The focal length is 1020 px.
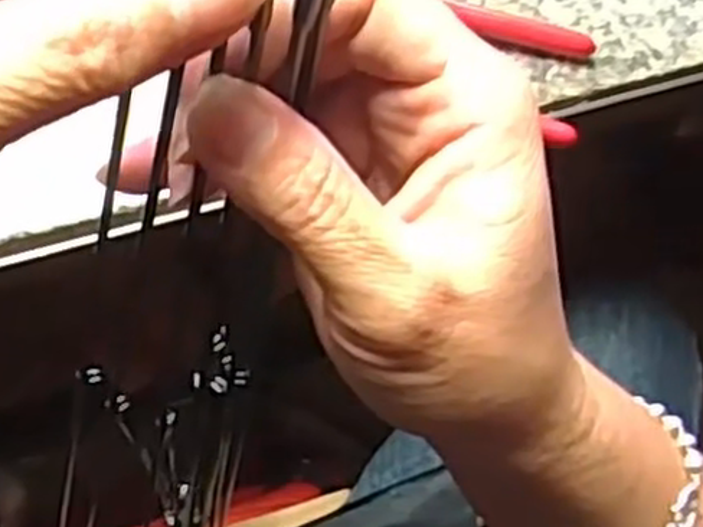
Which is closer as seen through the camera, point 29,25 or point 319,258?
point 29,25

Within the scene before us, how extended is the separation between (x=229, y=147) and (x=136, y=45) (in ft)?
0.12

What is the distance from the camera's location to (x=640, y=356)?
23.56 inches

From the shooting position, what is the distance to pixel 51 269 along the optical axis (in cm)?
88.8

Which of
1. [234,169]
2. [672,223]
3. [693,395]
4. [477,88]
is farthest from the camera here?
[672,223]

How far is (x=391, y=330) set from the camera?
0.20 metres

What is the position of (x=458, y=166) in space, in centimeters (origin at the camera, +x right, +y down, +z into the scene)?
(2.1, -2.0, 20.7)

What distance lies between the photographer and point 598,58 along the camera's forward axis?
420 millimetres

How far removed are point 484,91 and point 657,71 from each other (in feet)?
0.78

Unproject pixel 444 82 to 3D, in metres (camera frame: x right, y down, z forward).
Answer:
(0.018, -0.036, 0.205)

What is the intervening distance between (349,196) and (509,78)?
0.05 m

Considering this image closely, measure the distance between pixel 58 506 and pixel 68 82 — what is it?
0.81m

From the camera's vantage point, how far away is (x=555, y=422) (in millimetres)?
235

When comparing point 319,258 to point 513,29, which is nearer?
point 319,258

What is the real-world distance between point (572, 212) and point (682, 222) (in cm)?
25.5

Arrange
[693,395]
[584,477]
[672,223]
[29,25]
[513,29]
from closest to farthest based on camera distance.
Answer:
[29,25]
[584,477]
[513,29]
[693,395]
[672,223]

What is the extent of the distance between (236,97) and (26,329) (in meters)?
0.76

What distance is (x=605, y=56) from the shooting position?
0.42 meters

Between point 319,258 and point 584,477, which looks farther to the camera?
point 584,477

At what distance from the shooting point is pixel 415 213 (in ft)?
0.69

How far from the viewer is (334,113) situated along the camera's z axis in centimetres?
23.0

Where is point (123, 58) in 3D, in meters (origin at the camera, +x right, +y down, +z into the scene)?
(-0.034, -0.030, 0.147)

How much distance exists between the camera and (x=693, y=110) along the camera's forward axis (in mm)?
1093
